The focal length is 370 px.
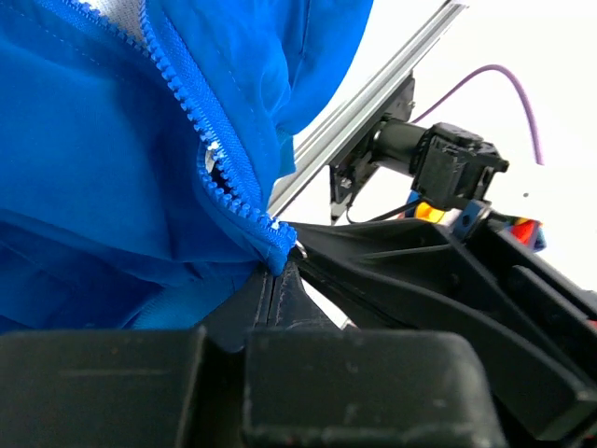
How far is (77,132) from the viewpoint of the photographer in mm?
136

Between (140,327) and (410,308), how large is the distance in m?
0.132

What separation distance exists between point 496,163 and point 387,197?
0.278 m

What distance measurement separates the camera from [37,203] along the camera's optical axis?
0.130m

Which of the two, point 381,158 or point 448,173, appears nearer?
point 448,173

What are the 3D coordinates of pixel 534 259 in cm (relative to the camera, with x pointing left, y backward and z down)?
(-9.6, -14.4, 1.2)

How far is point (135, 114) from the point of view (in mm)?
149

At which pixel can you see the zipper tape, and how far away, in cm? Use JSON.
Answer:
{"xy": [225, 182], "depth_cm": 12.5}

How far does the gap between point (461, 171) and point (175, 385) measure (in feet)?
1.342

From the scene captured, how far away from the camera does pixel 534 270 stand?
13.9 centimetres

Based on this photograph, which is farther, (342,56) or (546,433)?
(342,56)

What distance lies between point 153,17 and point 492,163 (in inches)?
14.12

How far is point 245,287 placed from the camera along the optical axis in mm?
110

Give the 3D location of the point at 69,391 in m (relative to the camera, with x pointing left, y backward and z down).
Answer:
(0.019, -0.031, 0.014)

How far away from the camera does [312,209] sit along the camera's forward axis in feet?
1.383

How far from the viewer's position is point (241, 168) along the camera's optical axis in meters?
0.128

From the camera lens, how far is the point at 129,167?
0.150 meters

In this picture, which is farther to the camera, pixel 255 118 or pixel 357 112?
pixel 357 112
